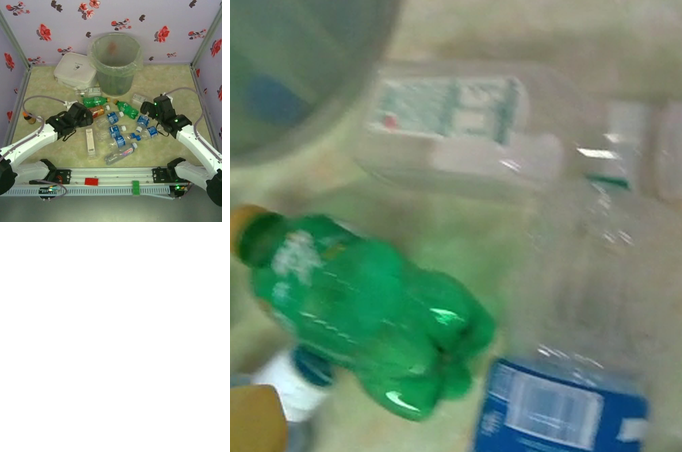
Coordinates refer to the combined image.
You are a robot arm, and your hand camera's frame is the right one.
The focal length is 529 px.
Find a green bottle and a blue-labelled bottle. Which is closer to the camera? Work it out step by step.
Green bottle: pixel (363, 308), depth ≈ 21.9 cm
Blue-labelled bottle: pixel (559, 417), depth ≈ 17.7 cm
Comparison: 17.7 < 21.9
Closer to the camera: blue-labelled bottle
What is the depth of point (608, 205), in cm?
19.9
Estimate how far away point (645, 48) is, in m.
0.28
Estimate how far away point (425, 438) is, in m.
0.26
